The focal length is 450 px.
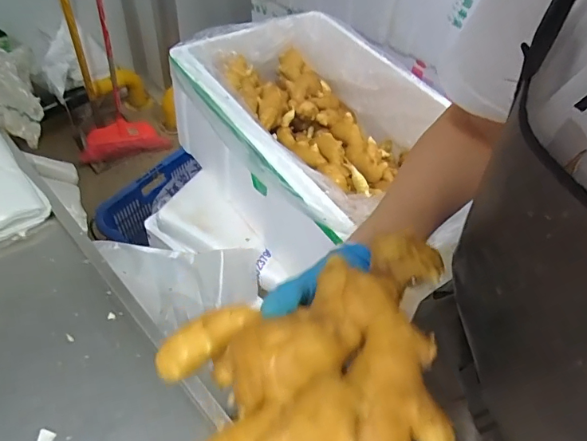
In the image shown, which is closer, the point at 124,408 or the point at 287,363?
the point at 287,363

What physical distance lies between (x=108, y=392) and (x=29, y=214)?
0.312 m

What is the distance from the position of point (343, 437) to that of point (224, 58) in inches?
28.95

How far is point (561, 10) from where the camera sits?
24.5 cm

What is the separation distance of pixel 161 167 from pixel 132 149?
68.5 cm

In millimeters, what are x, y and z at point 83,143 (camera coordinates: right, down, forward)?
(-956, -351, 2024)

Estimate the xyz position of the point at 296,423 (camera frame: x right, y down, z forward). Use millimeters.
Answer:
(1, 109, 241)

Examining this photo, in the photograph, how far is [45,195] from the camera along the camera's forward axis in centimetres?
70.9

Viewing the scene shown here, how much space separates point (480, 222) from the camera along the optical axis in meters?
0.338

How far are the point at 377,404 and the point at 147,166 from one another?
6.519 ft

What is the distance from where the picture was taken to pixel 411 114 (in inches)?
32.99

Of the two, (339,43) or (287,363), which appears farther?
(339,43)

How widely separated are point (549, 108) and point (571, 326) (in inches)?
4.88

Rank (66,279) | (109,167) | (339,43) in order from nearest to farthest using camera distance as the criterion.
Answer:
1. (66,279)
2. (339,43)
3. (109,167)

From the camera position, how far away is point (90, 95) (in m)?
1.908

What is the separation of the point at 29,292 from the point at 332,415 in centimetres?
55.2

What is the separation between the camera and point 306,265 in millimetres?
813

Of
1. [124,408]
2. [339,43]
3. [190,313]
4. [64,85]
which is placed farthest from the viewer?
[64,85]

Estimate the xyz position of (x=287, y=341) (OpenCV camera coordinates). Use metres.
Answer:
(-0.004, 0.077, 0.286)

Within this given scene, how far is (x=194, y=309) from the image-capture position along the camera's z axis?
2.477 ft

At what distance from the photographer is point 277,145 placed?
0.662m

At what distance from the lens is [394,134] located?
87.5cm

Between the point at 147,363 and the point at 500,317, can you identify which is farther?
the point at 147,363
